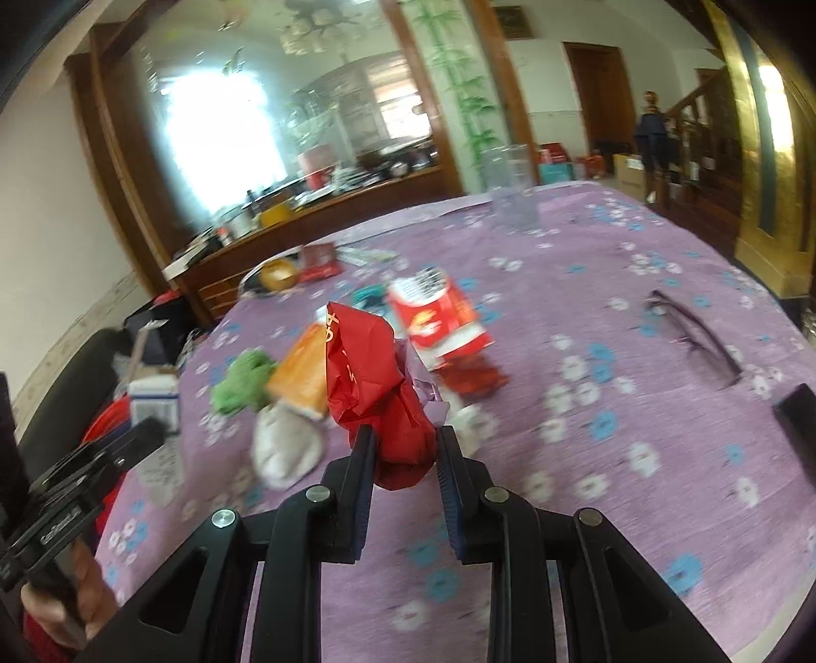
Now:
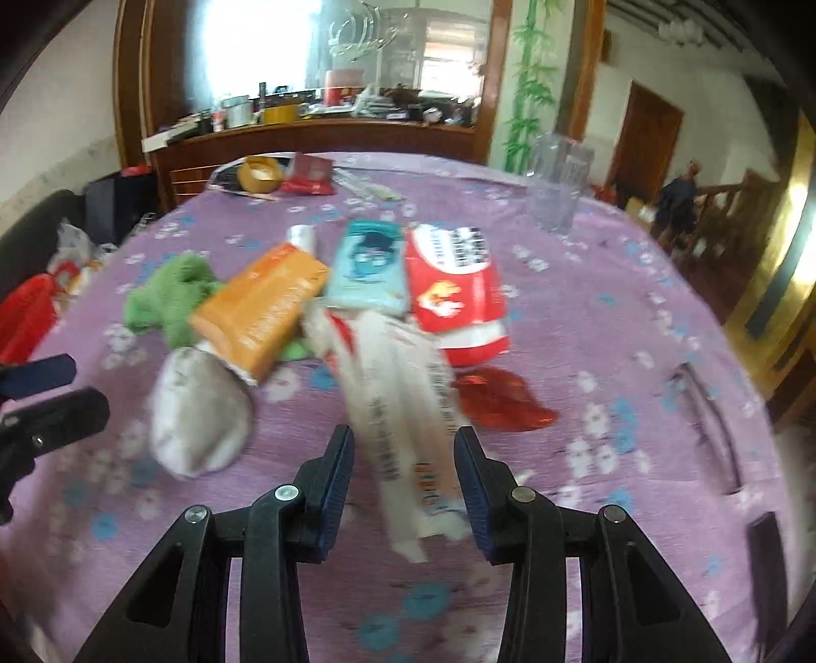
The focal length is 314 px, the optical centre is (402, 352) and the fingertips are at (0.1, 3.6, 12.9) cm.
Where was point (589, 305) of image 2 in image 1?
[560, 280]
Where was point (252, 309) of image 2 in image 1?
[304, 371]
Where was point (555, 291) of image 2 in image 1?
[529, 281]
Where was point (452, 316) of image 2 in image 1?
[436, 332]
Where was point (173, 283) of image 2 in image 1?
[247, 371]
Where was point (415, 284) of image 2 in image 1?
[404, 321]
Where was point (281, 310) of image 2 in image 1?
[324, 365]
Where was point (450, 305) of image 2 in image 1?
[431, 325]
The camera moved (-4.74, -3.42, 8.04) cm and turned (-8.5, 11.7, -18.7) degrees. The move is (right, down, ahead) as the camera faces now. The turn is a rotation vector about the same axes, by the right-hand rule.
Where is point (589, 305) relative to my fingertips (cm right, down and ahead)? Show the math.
Match in image 1: (560, 280)
Lens distortion: too large to triangulate
Estimated depth ≈ 28.4 cm
Right of the camera ≈ 19.6 cm
Down from the camera ≈ -4.9 cm
From the fingertips = (right, down, depth) − fingertips = (19.6, -4.9, 28.4) − (0.1, 3.6, 12.9) = (19.5, -8.5, 15.5) cm
Between the fingers? no
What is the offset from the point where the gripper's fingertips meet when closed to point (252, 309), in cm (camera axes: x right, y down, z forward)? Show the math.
Match in image 1: (304, 371)
Lens distortion: too large to triangulate
Estimated depth ≈ 17.1 cm
Right of the camera ≈ -9.0 cm
Down from the camera ≈ -2.5 cm
From the fingertips = (right, down, depth) − fingertips = (-9.0, -2.5, 17.1) − (0.1, 3.6, 12.9) = (-9.1, -6.1, 4.2) cm
Between the fingers? no
